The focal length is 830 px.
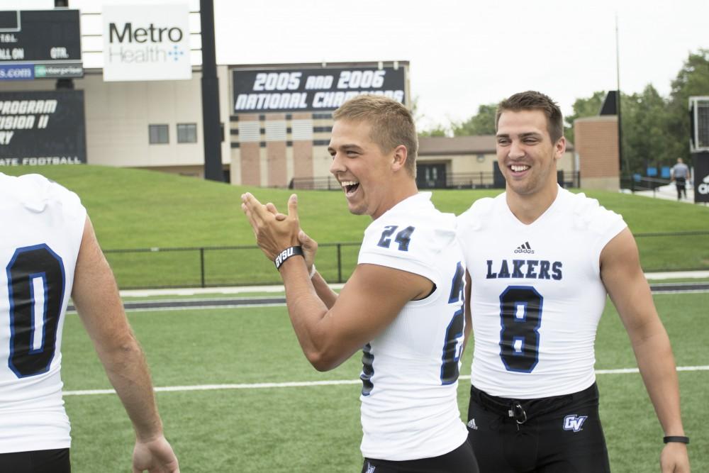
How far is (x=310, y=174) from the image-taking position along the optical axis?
58.9 metres

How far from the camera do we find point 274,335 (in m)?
12.1

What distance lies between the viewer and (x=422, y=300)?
104 inches

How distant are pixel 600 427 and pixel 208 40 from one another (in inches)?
1386

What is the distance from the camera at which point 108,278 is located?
2.62 meters

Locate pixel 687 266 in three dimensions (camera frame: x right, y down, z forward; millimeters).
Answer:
(8674, 794, 21688)

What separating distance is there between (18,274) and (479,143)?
62.2 m

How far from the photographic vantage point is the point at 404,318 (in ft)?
8.59

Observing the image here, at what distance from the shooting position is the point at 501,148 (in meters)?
3.83

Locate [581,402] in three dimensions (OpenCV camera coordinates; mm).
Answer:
(964, 706, 3541)

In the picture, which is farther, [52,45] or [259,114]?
[259,114]

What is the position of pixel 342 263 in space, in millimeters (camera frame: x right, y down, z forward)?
(-357, 775, 23938)

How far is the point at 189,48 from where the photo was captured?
40.8 meters

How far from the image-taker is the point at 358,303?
254 cm

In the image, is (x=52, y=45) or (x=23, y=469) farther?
(x=52, y=45)

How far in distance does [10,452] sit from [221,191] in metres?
35.7

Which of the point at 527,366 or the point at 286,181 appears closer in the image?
the point at 527,366

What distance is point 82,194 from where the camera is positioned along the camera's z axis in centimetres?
3625

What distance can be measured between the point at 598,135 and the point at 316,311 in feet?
147

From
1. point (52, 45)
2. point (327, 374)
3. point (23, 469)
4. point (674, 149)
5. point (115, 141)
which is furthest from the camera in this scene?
point (674, 149)

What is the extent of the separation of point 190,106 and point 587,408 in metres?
51.8

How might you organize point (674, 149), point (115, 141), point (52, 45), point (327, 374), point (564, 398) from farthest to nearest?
point (674, 149) > point (115, 141) > point (52, 45) > point (327, 374) > point (564, 398)

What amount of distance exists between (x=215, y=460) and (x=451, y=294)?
425 centimetres
